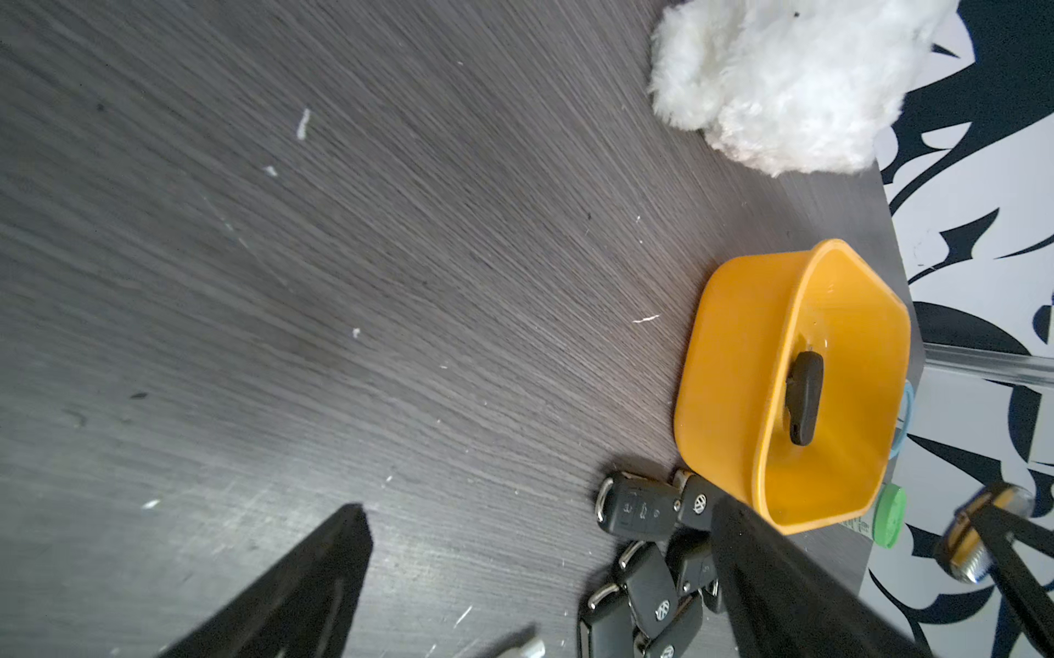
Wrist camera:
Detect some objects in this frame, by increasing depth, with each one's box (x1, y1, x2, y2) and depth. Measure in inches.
white fluffy cloth: [649, 0, 957, 175], 6.9 in
yellow plastic container: [675, 240, 910, 534], 8.2 in
black car key: [595, 472, 681, 541], 8.4 in
black car key: [615, 542, 677, 638], 9.0 in
black car key: [673, 470, 727, 532], 9.9 in
black car key: [666, 533, 717, 596], 10.0 in
green bottle cap: [873, 483, 906, 548], 15.9 in

